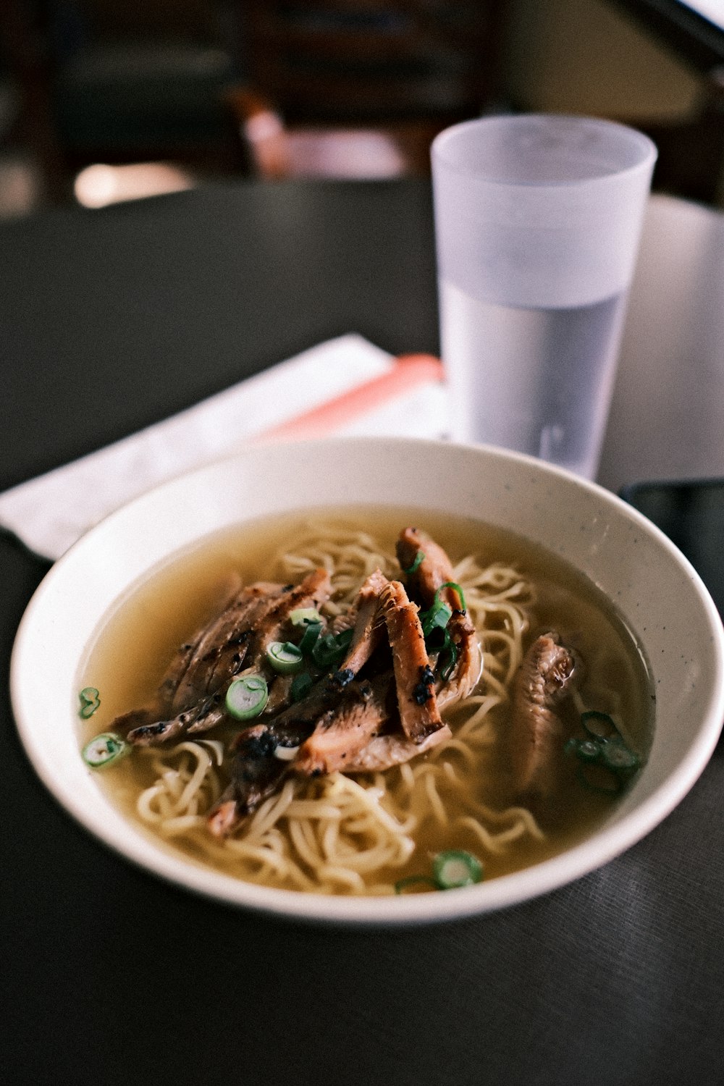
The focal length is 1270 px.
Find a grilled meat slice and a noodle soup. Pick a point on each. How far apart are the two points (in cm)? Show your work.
Grilled meat slice: pixel (539, 716), depth ≈ 37.0 cm
Noodle soup: pixel (400, 795), depth ≈ 36.0 cm
Gap across the image ≈ 4.6 cm
Depth gap = 37.0 - 36.0 = 1.0 cm
Total distance = √(gap across the image² + depth gap²) = √(4.6² + 1.0²) = 4.7 cm
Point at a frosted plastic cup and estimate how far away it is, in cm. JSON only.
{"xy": [536, 277], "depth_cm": 43.9}
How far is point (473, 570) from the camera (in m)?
0.426
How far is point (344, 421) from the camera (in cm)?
51.1
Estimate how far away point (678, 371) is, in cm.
54.4
